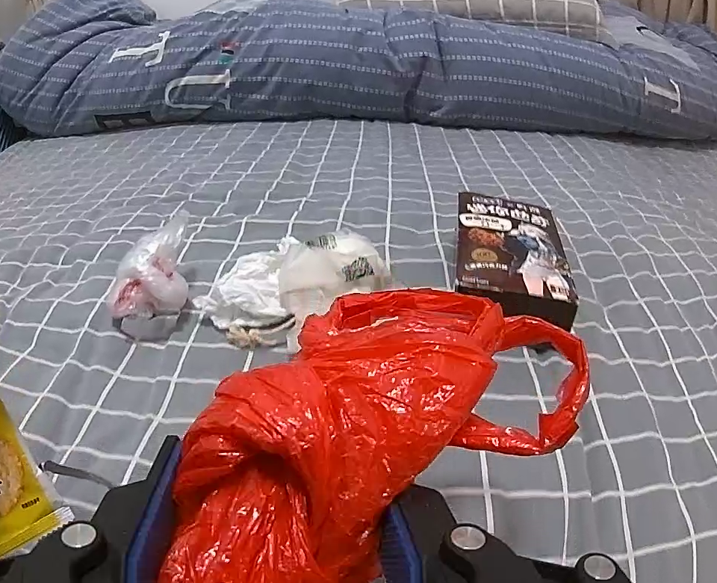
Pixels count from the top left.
In this photo, does the spot at pixel 157,173 lie less than 2000 mm from the point the shot was taken from? Answer yes or no.

yes

Quick one: depth of the spot at pixel 551,71? (Unit: millimeters) Roughly is fine.

745

Please report the distance between the lens and the spot at pixel 541,174. (Unit: millimeters) Roughly is fine.

633

Not the pixel distance, the real one: how far is the spot at pixel 157,173 from the spot at pixel 574,263? (Unit: millimeters) Roughly is fine.

584

please estimate depth for the spot at pixel 396,202
(Unit: millimeters) Roughly is fine.

517

Which is farther away in this picture, the spot at pixel 267,537 or the spot at pixel 275,227?

spot at pixel 275,227

